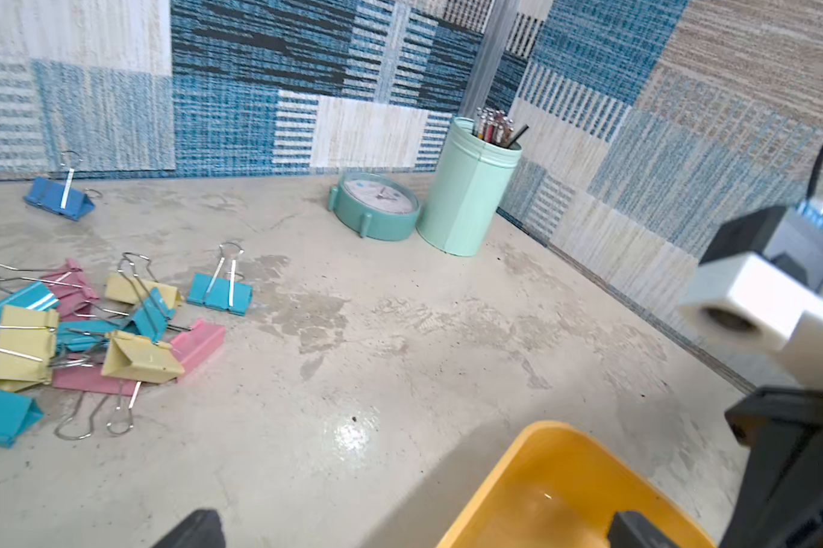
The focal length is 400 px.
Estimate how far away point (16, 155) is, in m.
0.420
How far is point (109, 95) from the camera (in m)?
0.450
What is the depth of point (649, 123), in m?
0.634
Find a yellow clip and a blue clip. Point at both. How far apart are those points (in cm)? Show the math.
Yellow clip: pixel (138, 360), depth ≈ 26.1 cm
Blue clip: pixel (46, 197), depth ≈ 38.8 cm
Difference across the image ≈ 21.9 cm
Depth difference = 38.8 - 26.1 = 12.7 cm
Total distance = sqrt(difference across the image^2 + depth difference^2) = sqrt(21.9^2 + 12.7^2) = 25.3 cm
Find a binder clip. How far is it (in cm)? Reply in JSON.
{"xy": [215, 292], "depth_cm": 36.6}
